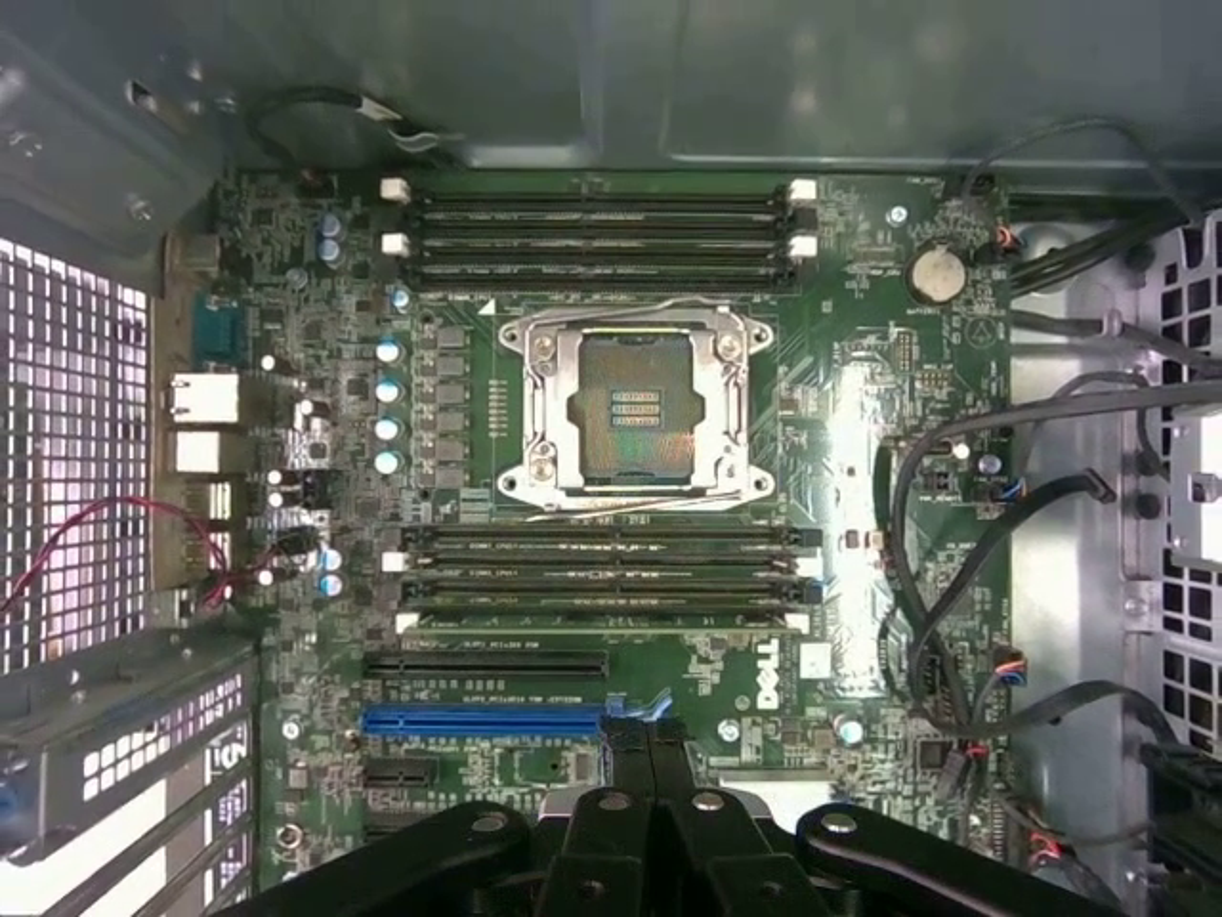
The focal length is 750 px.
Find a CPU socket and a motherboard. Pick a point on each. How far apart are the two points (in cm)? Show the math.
CPU socket: pixel (634, 409), depth ≈ 28.3 cm
Motherboard: pixel (566, 419), depth ≈ 27.9 cm
Difference across the image ≈ 2.6 cm
Depth difference = 28.3 - 27.9 = 0.4 cm
Total distance = √(difference across the image² + depth difference²) = √(2.6² + 0.4²) = 2.6 cm
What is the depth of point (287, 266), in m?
0.287
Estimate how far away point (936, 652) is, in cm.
27.8
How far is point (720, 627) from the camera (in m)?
0.284
